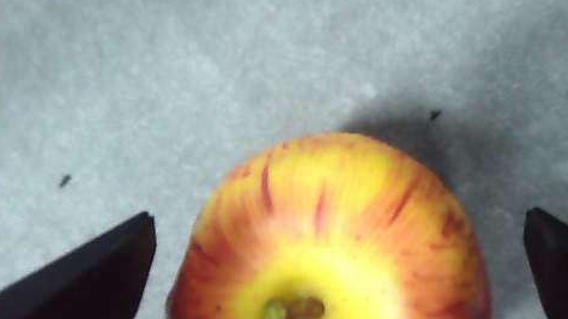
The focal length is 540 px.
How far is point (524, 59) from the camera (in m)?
0.162
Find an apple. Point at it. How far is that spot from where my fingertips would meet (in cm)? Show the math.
Where the fingertips would meet: at (344, 227), depth ≈ 12.3 cm
Apple: at (332, 270), depth ≈ 10.1 cm
Ahead = object depth - fingertip depth = 10.1 - 12.3 = -2.2 cm
Right of the fingertips ≈ -0.2 cm
Down from the fingertips ≈ 0.2 cm
Total distance = sqrt(ahead^2 + right^2 + down^2) = sqrt((-2.2)^2 + (-0.2)^2 + 0.2^2) = 2.2 cm
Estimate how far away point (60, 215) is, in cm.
17.7
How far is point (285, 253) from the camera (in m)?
0.103
